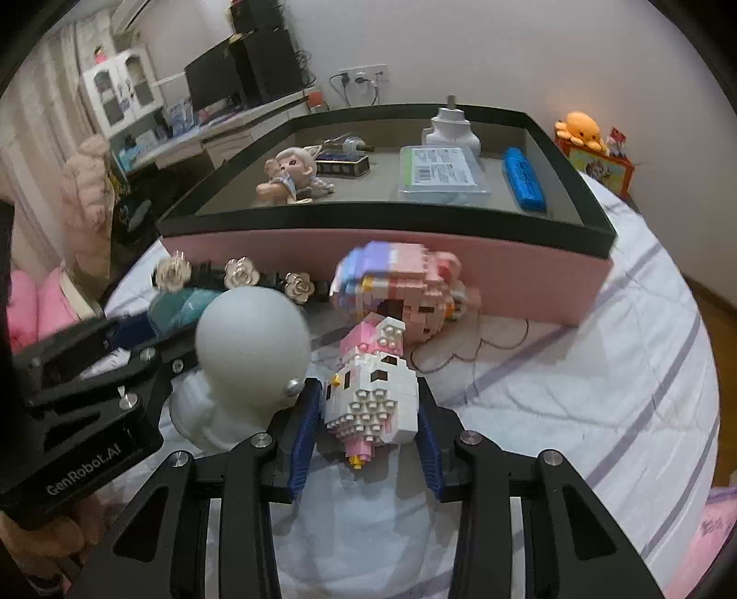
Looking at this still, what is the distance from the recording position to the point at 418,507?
0.088m

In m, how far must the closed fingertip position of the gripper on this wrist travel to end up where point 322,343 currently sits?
0.034

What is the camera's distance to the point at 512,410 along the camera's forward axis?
0.340ft

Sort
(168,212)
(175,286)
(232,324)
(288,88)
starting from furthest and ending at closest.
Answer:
(288,88)
(168,212)
(175,286)
(232,324)

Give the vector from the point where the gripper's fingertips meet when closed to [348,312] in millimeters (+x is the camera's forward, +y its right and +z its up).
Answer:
(-10, -7, 38)

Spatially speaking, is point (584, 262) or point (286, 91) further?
point (286, 91)

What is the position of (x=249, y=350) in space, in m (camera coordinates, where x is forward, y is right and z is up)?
(0.082, -0.035, -0.010)

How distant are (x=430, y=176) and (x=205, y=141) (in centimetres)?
124.9

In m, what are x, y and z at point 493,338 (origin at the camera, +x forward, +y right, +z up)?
(0.126, 0.063, -0.011)

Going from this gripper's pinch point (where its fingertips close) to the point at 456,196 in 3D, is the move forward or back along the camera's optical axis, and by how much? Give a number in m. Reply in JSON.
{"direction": "forward", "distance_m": 0.025}

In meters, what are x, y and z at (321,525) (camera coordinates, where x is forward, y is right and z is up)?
(0.088, -0.016, -0.082)

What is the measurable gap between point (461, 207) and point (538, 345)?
0.076 metres

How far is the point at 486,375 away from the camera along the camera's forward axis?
0.116 meters

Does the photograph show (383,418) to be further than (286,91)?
No

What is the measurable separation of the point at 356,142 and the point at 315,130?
75 mm

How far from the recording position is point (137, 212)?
1296 mm

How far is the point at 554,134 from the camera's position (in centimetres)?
79.5

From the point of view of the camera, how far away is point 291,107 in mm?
973

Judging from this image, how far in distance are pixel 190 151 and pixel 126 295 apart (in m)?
1.225

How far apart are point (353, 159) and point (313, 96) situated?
1187mm

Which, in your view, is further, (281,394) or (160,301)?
(160,301)

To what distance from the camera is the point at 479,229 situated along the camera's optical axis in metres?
0.102

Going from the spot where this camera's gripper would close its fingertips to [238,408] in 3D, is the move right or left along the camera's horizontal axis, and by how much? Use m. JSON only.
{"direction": "left", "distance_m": 0.045}

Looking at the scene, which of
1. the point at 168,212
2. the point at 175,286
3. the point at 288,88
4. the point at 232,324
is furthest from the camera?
the point at 288,88

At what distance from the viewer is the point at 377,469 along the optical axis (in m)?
0.100

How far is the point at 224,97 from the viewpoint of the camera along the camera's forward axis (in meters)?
1.071

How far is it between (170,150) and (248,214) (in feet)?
4.960
